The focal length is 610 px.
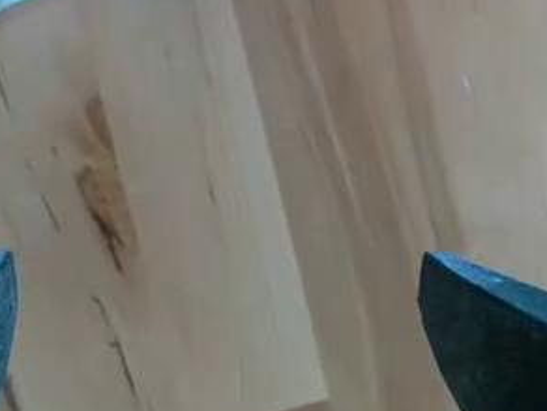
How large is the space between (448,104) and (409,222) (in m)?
0.038

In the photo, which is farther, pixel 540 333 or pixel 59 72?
pixel 59 72

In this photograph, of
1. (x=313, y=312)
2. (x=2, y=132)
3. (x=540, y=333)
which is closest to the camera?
(x=540, y=333)

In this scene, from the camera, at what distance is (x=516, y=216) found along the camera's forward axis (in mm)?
203

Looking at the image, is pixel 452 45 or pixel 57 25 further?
pixel 452 45

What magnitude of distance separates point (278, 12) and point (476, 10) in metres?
0.062

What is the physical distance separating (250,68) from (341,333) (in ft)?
0.274

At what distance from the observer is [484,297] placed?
9.5 cm

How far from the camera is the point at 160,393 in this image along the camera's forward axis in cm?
17.8

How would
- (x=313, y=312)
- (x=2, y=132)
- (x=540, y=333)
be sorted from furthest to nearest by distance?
(x=313, y=312), (x=2, y=132), (x=540, y=333)

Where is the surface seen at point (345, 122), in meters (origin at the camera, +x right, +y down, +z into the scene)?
(0.020, -0.025, 0.186)

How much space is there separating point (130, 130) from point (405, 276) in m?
0.094

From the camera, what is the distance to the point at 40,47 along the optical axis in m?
0.160

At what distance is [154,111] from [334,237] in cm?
6.5

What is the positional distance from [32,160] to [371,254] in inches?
4.09

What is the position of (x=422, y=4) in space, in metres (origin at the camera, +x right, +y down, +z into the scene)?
(0.044, -0.061, 0.190)

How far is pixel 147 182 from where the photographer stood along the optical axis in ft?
0.563

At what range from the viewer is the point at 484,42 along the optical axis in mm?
196

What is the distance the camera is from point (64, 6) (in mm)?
161

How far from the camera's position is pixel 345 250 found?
18.9 cm

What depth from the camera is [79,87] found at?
0.164 metres

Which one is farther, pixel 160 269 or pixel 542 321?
pixel 160 269

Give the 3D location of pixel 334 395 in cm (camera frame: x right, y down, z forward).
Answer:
(1.7, 5.7, 19.2)
